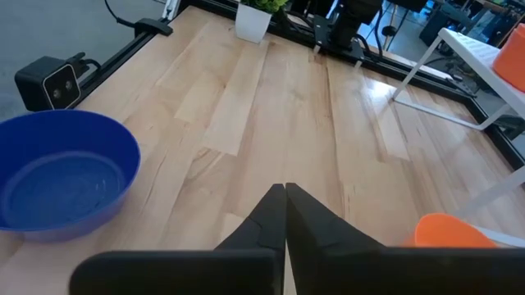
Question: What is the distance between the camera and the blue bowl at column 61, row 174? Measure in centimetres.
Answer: 25 cm

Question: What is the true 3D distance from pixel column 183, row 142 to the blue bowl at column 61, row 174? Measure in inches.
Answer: 5 in

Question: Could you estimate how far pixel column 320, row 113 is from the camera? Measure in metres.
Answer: 0.44 m

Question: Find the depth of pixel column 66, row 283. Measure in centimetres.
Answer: 19 cm

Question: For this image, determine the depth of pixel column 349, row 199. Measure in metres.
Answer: 0.33 m

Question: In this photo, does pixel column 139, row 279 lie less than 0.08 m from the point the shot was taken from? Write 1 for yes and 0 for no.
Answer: 1

